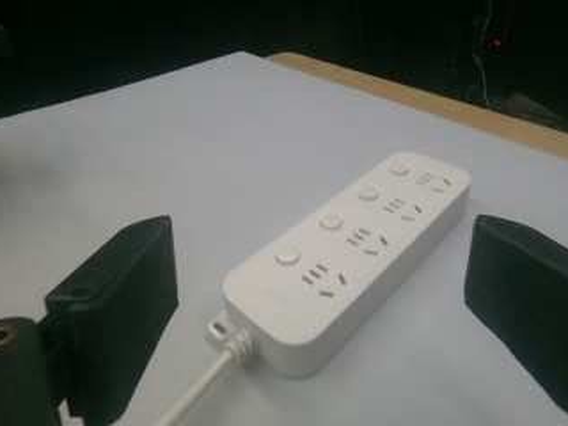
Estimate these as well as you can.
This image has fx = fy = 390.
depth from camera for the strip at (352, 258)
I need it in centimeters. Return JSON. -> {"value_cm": 23.0}
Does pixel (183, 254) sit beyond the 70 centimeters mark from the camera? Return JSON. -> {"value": false}
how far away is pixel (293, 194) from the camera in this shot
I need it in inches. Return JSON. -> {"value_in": 13.4}
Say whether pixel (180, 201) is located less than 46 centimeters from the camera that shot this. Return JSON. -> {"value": true}
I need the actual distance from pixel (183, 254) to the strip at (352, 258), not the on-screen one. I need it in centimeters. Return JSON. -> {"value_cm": 12.8}
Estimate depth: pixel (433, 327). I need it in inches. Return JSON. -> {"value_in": 8.9}
